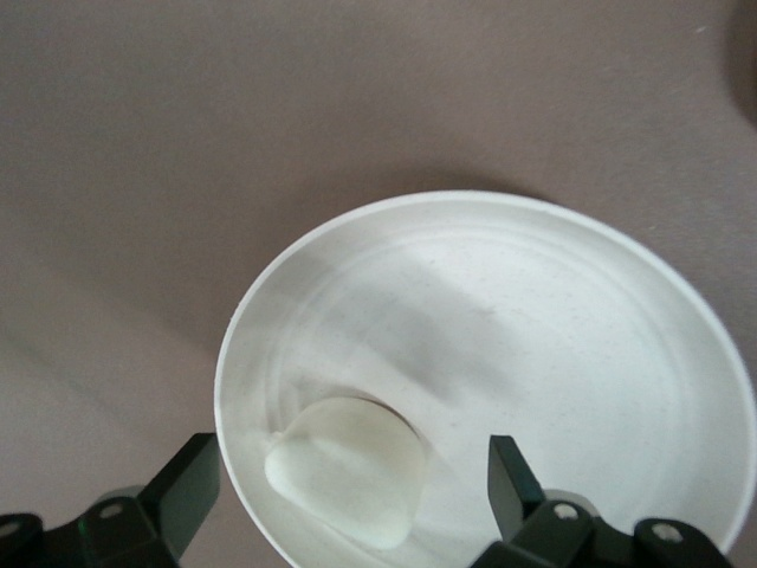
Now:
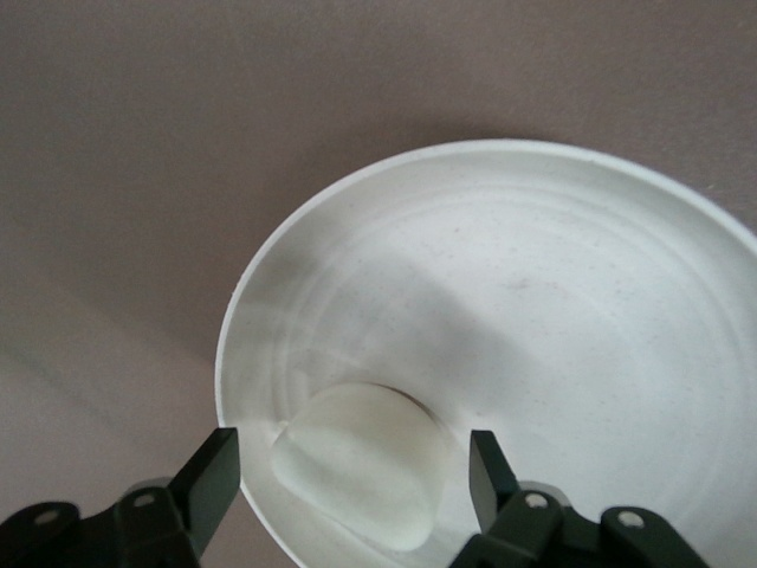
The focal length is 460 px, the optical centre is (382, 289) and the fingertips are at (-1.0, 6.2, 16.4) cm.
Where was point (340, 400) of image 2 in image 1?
[328, 413]
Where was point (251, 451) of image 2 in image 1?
[246, 459]
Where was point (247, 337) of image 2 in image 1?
[244, 357]
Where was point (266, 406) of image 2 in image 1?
[261, 418]
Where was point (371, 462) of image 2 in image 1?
[357, 469]
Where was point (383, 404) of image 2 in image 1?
[368, 416]
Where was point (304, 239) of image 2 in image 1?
[296, 269]
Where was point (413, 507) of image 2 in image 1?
[394, 509]
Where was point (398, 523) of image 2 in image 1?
[380, 524]
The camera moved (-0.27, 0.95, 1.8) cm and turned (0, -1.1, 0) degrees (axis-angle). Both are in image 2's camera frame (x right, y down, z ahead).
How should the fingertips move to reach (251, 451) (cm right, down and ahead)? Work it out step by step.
Same point in image 1: (246, 459)
Lens distortion: small
Without the rotation = (246, 459) rotated by (0, 1.1, 0) degrees = (256, 458)
Shift in y = 458 − 451 = 7 px, too small to triangulate
Depth by eye ≈ 18.2 cm
Right of the camera = (x − centre x) × depth / focal length = (251 − 382) × 18.2 / 460 = -5.2 cm
Down from the camera = (y − centre y) × depth / focal length = (451 − 289) × 18.2 / 460 = 6.4 cm
From the fingertips = (right, down, depth) − fingertips = (-5.2, 6.4, 18.2) − (-1.0, 6.2, 16.4) = (-4.2, 0.2, 1.8) cm
Is that point where the fingertips would close? no
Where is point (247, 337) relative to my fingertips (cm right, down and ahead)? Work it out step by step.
Same point in image 1: (244, 357)
Lens distortion: small
Without the rotation = (244, 357) rotated by (0, 1.1, 0) degrees = (254, 357)
Shift in y = 357 − 337 = 20 px
Pixels from centre = 357 − 289 = 68 px
Depth = (focal length × move down − pixels from centre × move ahead) / shift = (460 × 0.95 − 68 × 1.8) / 20 = (437 − 122.4) / 20 = 314.6 / 20 = 15.7 cm
Right of the camera = (x − centre x) × depth / focal length = (247 − 382) × 15.7 / 460 = -4.6 cm
Down from the camera = (y − centre y) × depth / focal length = (337 − 289) × 15.7 / 460 = 1.6 cm
From the fingertips = (right, down, depth) − fingertips = (-4.6, 1.6, 15.7) − (-1.0, 6.2, 16.4) = (-3.6, -4.6, -0.7) cm
Is that point where the fingertips would close? no
